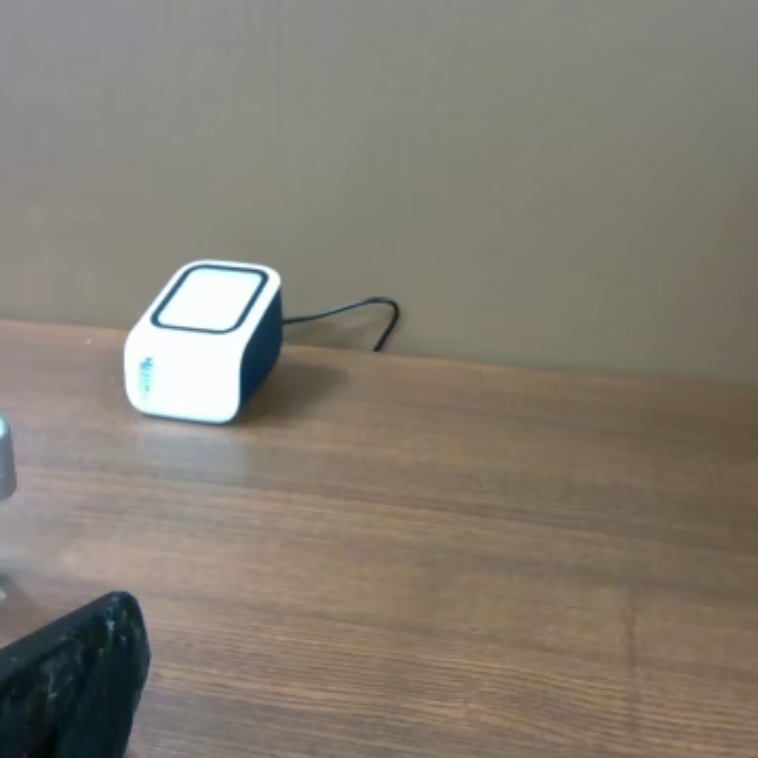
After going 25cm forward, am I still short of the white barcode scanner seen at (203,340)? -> yes
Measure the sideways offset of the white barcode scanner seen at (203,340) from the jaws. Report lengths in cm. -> left 20.0cm
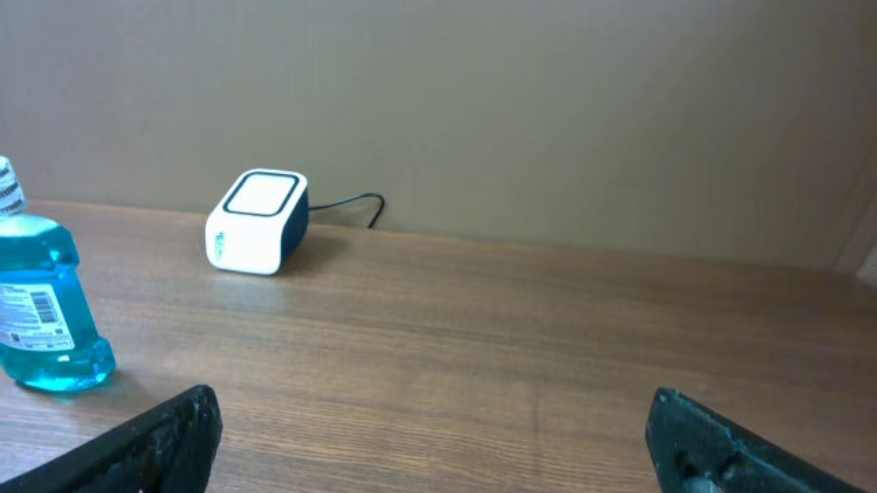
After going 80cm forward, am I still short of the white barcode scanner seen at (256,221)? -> no
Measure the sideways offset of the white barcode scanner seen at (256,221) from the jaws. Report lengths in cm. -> left 20.0cm
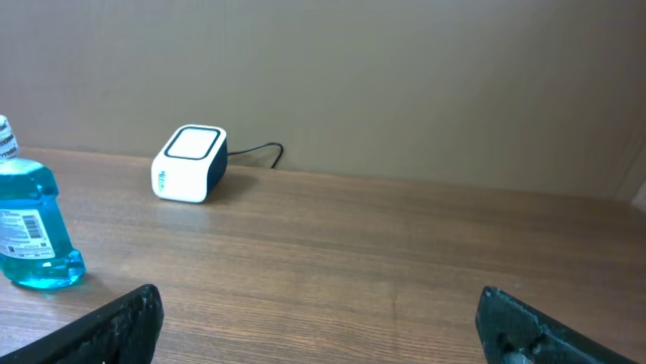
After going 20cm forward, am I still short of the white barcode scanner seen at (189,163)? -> yes
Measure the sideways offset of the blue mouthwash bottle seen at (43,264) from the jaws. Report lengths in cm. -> left 27.4cm
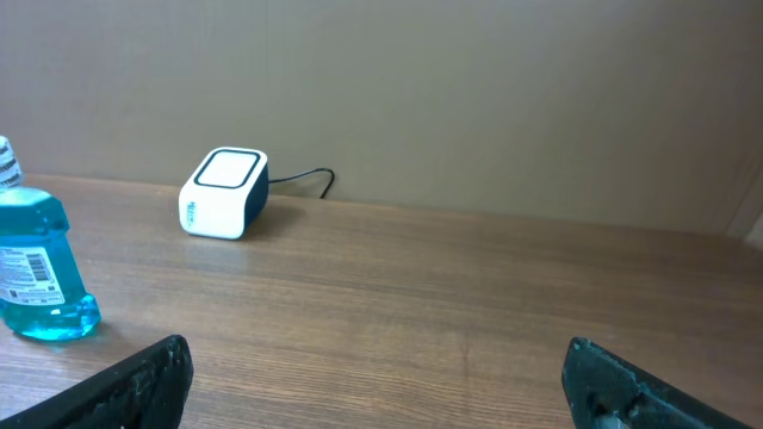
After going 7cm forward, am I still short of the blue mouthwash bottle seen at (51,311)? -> yes
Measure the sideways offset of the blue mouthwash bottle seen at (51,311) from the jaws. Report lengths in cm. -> left 27.4cm
